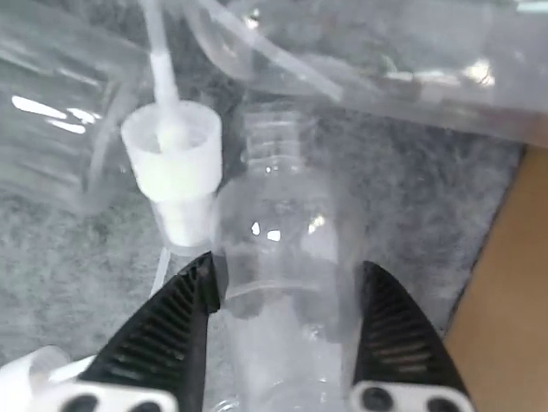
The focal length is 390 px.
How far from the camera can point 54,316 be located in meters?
0.141

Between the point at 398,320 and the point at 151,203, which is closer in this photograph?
the point at 398,320

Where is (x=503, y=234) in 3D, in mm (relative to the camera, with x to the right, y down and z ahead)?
(76, 9, 128)

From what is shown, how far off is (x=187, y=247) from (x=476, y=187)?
0.320 feet

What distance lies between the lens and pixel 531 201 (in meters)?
0.119

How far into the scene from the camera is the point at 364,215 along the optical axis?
12.8 centimetres

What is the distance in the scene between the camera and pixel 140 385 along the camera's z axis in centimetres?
8.0

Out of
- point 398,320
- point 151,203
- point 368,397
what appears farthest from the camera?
point 151,203

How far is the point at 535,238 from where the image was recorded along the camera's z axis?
0.114 metres

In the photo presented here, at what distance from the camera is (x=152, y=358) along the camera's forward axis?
0.283 ft

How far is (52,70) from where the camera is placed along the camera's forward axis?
0.108 meters

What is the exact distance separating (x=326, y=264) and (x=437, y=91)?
2.37 inches

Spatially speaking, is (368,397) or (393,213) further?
(393,213)

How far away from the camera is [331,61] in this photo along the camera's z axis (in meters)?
0.109

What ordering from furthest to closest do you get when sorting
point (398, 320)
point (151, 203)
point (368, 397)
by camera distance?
point (151, 203) → point (398, 320) → point (368, 397)

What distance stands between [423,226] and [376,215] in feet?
0.057

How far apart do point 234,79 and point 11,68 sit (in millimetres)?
60

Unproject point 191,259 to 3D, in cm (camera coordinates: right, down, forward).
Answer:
(-2.8, 1.8, 13.4)

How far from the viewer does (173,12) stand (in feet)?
0.341

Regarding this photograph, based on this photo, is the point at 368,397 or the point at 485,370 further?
the point at 485,370

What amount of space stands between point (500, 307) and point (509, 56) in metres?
0.077

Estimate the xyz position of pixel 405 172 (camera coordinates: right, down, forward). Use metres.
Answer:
(0.042, -0.011, 0.123)

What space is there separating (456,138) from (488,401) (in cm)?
8.5
